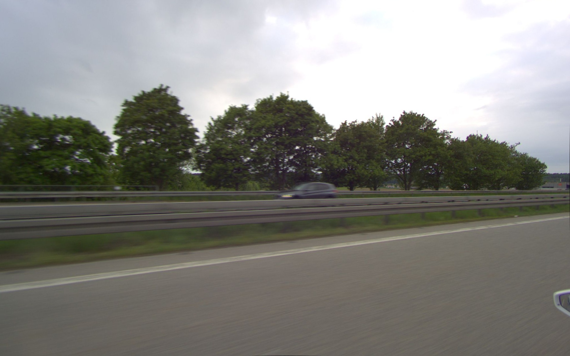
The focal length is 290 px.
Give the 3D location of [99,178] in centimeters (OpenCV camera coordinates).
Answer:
(-2225, -22, 3453)

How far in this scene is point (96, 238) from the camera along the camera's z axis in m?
5.81

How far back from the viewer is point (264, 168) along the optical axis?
32.6m

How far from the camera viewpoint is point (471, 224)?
10757 millimetres

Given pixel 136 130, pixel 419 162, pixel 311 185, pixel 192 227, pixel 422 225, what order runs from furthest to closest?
pixel 419 162 > pixel 311 185 > pixel 136 130 > pixel 422 225 > pixel 192 227

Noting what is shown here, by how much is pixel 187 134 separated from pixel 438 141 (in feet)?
108

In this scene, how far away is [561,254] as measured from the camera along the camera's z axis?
6471 millimetres

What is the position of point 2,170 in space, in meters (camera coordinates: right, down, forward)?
(-31.31, -1.03, 32.16)

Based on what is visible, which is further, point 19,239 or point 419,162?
point 419,162

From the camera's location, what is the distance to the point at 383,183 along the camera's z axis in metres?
42.6

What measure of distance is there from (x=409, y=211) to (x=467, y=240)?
2473 mm

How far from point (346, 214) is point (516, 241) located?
174 inches

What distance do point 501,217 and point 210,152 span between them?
23187 millimetres

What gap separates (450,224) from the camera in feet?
34.5

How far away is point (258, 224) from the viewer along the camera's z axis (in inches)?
283

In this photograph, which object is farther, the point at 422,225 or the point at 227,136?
the point at 227,136

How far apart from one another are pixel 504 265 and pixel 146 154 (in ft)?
79.2

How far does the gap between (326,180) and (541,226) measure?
1233 inches

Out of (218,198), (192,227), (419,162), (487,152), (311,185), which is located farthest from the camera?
(487,152)

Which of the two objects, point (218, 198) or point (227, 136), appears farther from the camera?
point (227, 136)

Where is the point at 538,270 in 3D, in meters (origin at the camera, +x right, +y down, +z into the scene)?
(4.48, 1.55, 5.22)

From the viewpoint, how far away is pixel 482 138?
2098 inches

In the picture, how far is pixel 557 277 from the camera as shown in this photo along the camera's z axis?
15.9 ft
